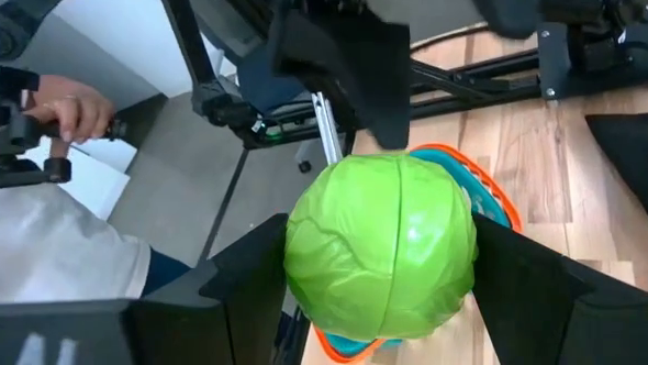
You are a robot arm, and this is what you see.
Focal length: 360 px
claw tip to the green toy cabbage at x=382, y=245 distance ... 0.027 meters.
